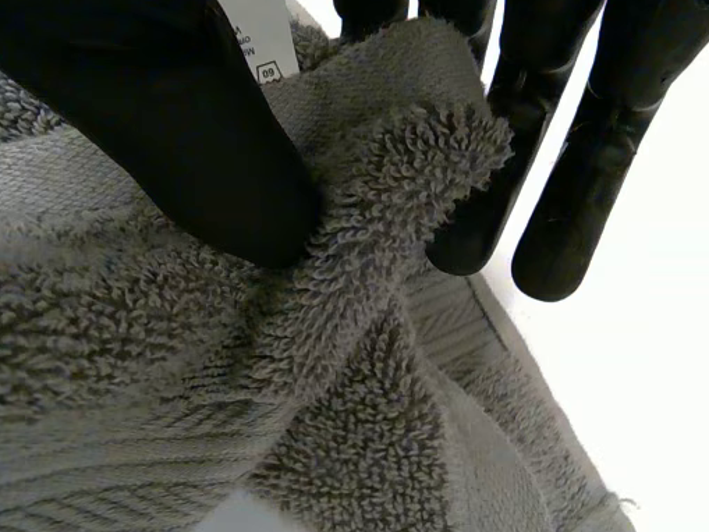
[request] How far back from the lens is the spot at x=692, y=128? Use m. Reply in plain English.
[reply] Depth: 0.430 meters.
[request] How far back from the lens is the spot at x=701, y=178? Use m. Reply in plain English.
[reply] Depth: 0.403 meters.
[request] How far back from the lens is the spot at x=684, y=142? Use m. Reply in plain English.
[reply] Depth: 0.417 meters.
